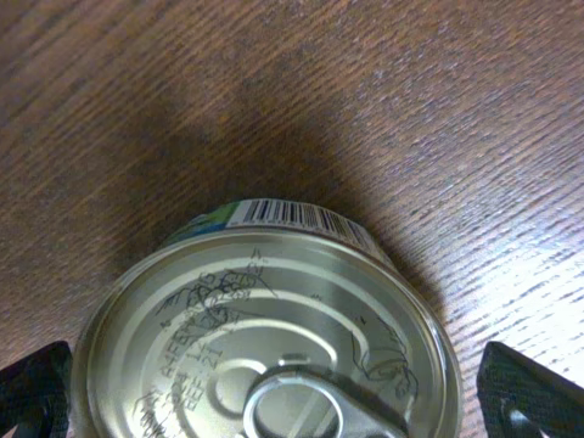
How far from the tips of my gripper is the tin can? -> roughly 25 millimeters
